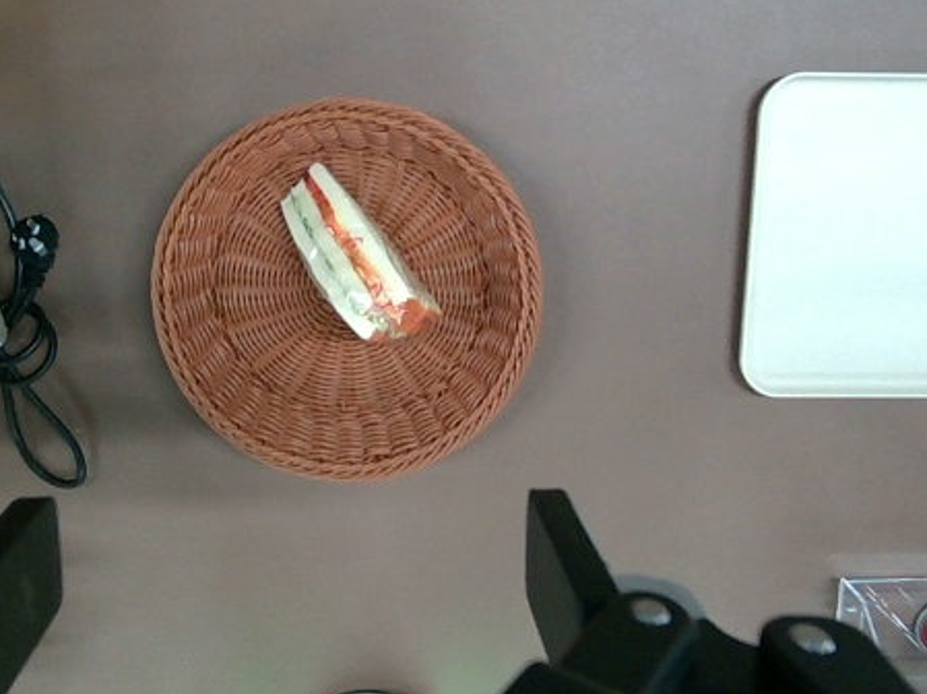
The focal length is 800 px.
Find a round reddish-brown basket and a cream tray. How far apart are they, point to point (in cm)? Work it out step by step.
Round reddish-brown basket: at (226, 366), depth ~ 64.2 cm
Cream tray: at (909, 234), depth ~ 64.6 cm
Offset across the image ~ 56.4 cm
Depth offset = 64.6 - 64.2 = 0.4 cm
Distance = sqrt(offset across the image**2 + depth offset**2) = sqrt(56.4**2 + 0.4**2) = 56.4 cm
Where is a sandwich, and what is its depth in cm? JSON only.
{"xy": [358, 257], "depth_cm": 54.8}
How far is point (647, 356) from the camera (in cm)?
66.8
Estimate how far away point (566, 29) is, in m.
0.626
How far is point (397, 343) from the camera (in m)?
0.654
